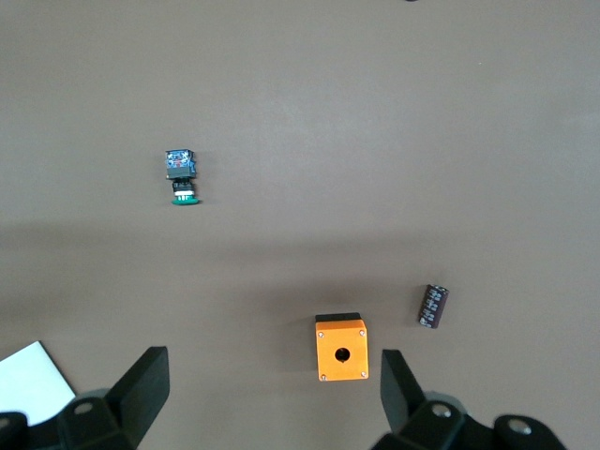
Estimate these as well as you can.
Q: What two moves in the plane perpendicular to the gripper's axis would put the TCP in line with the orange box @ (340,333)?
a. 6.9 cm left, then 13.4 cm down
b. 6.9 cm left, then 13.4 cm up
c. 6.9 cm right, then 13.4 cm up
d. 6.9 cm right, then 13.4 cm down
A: d. 6.9 cm right, then 13.4 cm down
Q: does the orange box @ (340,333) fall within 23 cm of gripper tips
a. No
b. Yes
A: a. No
